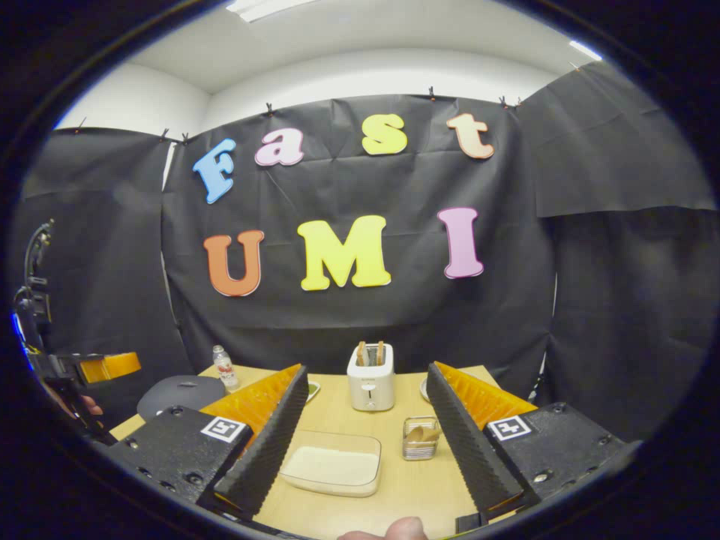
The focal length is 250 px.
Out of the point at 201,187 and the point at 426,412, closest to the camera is the point at 426,412.
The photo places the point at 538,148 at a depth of 72.4cm.
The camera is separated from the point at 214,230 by 92.8cm.
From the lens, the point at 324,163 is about 95.8cm away.
